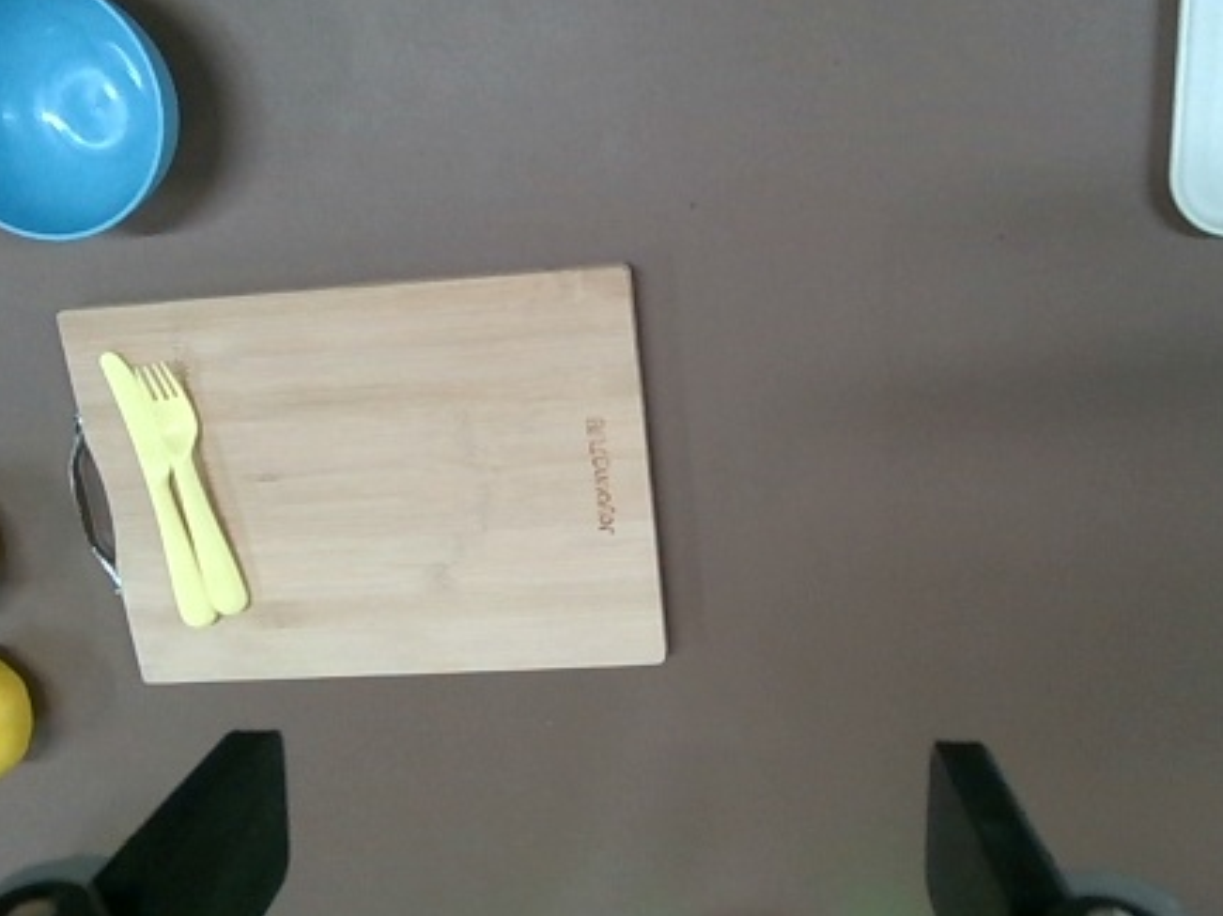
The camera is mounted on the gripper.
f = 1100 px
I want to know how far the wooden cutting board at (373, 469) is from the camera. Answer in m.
Maybe 0.634m.

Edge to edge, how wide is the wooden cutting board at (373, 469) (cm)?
Best guess: 23.8cm.

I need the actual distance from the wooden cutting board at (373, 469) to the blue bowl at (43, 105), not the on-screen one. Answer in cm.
My estimate is 26.5cm.

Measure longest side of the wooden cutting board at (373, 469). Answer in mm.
around 353mm

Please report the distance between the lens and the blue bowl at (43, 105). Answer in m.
Close to 0.588m.

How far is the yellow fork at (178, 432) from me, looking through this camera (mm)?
Approximately 630mm.

